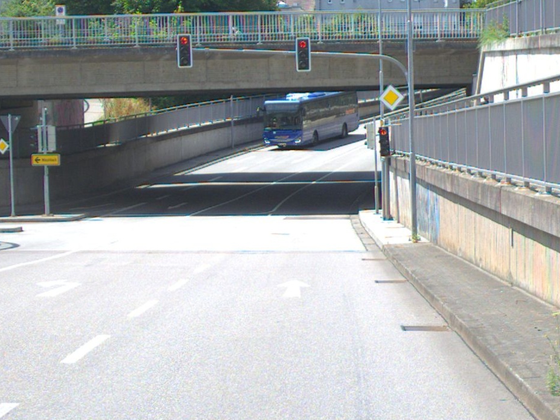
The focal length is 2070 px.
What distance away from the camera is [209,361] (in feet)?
56.6

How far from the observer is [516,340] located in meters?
17.8

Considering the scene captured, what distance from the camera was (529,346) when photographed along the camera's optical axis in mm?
17103

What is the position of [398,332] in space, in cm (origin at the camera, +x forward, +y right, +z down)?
(2059, 118, 121)

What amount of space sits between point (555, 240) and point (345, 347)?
17.7 feet

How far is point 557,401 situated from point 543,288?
11.9m

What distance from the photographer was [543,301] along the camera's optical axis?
22.5 m

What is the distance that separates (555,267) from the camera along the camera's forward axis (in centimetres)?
2330

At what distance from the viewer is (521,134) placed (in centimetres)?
2831

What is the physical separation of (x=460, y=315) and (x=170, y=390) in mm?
8273

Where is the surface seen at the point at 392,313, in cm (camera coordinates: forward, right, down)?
(2374, 129, 118)

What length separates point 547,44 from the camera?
57.6 metres

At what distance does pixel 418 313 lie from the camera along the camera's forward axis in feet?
76.6

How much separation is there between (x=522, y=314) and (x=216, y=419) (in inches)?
321

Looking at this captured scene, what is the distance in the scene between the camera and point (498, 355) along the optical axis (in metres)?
17.8

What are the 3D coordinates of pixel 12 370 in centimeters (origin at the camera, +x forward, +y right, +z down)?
(1650, -212, 127)

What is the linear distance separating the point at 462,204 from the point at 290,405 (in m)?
27.0
